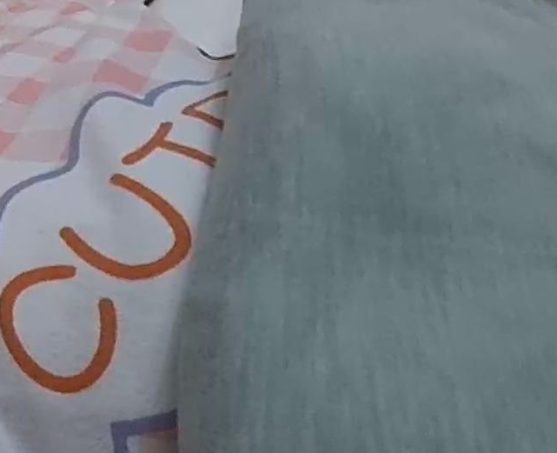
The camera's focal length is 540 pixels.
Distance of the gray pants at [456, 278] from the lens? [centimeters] 8.8cm
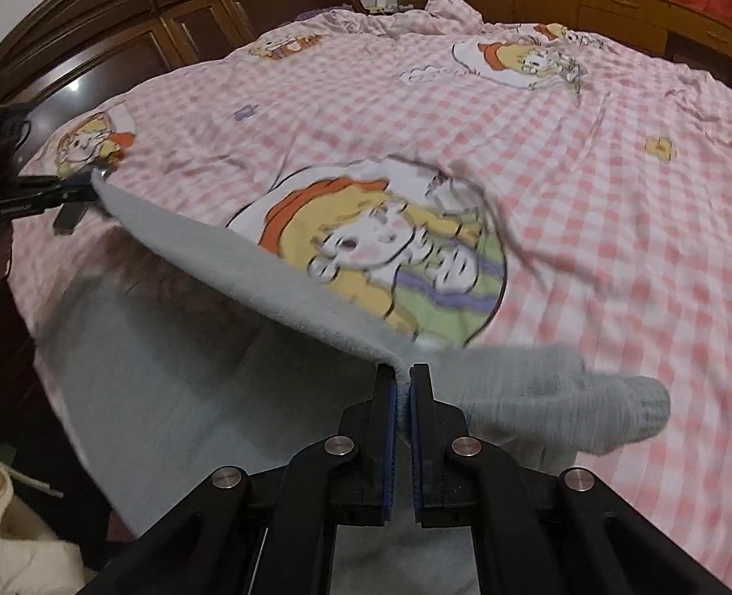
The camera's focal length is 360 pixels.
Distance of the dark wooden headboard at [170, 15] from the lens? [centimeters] 80.8cm
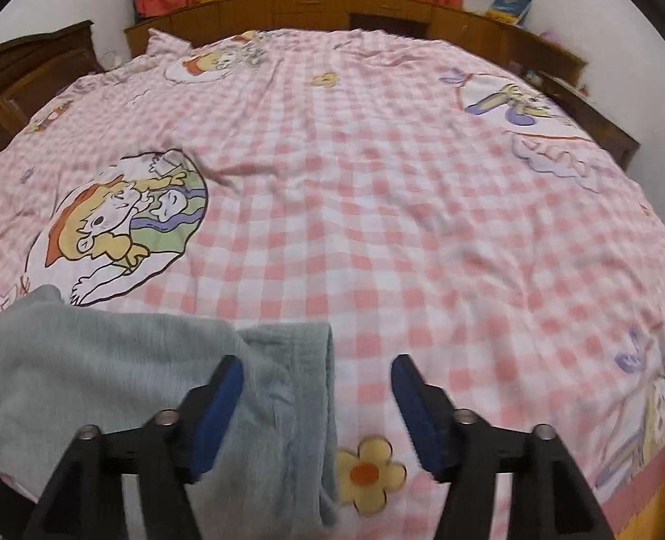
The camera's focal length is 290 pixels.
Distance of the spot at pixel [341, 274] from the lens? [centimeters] 22.4cm
